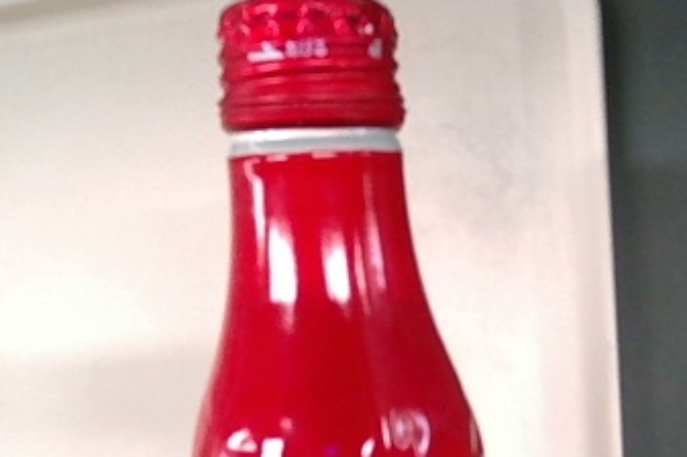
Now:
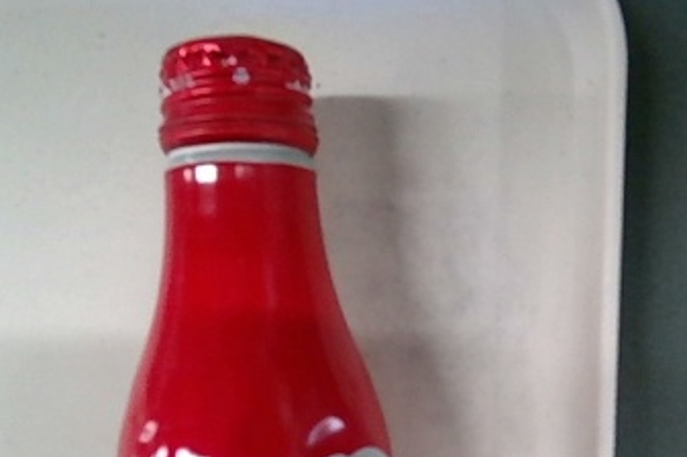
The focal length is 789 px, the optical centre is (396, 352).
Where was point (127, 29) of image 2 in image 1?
hidden
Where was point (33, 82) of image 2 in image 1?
[184, 67]
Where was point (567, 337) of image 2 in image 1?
[573, 206]
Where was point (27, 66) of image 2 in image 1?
[178, 56]
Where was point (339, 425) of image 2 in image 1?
moved
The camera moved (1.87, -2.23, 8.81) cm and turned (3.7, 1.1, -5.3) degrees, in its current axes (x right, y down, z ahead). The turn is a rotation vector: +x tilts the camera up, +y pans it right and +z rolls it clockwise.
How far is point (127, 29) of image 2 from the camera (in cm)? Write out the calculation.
Match in image 1: hidden, so can't triangulate
Depth ≈ 19.0 cm
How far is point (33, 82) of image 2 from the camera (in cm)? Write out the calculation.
Match in image 1: (184, 67)
Lens distortion: small
Without the rotation = (184, 67) rotated by (-3.7, -1.1, 5.3) degrees = (197, 103)
Shift in x = 197 − 33 = 164 px
Pixels from centre = 197 − 396 = -199 px
Depth = (focal length × move right − pixels from centre × move ahead) ÷ shift = (789 × 1.87 − (-199) × 8.81) ÷ 164 = (1475.43 − (-1753.19)) ÷ 164 = 3228.62 ÷ 164 = 19.7 cm
